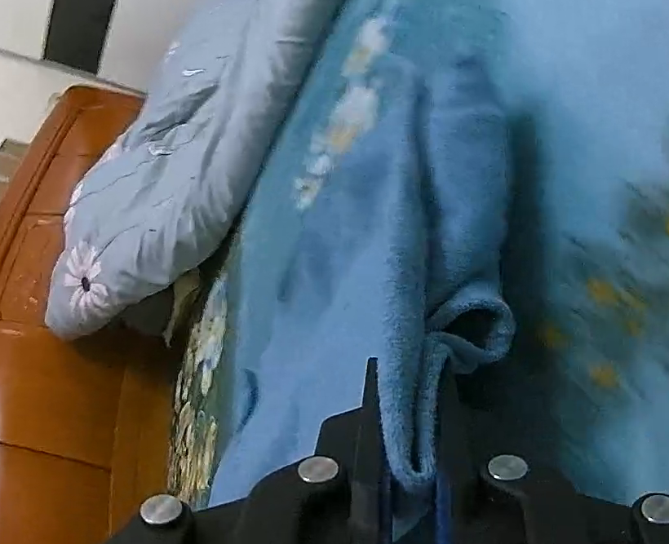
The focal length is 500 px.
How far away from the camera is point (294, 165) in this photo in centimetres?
56.2

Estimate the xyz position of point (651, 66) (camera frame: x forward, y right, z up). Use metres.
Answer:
(0.127, 0.101, 0.066)

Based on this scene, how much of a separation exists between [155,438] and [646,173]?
42.38 inches

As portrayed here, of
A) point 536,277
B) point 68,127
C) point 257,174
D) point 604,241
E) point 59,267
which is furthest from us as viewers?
point 68,127

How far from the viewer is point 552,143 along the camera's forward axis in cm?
16.9

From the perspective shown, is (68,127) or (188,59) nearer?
(188,59)

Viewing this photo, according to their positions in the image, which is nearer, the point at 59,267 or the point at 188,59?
the point at 59,267

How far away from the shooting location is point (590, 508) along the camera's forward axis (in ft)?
0.22

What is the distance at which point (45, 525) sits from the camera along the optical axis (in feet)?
2.55

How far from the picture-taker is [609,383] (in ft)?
0.41

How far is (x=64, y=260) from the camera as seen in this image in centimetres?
96.5

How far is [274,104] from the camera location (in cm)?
63.8

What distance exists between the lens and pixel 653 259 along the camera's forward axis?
12.0cm

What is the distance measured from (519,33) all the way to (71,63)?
217.5cm

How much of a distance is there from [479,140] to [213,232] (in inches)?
27.14

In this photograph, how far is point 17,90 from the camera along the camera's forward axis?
165.8cm

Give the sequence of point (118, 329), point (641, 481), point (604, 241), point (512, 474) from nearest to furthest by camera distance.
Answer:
1. point (512, 474)
2. point (641, 481)
3. point (604, 241)
4. point (118, 329)

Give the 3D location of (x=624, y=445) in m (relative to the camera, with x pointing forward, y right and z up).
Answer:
(0.116, 0.078, -0.050)

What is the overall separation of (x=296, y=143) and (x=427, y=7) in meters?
0.28

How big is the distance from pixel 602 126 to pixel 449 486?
0.431 ft

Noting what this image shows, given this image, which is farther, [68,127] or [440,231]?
[68,127]

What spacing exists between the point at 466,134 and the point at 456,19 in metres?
0.16

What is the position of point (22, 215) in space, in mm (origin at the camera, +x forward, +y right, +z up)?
(1212, -893, 142)
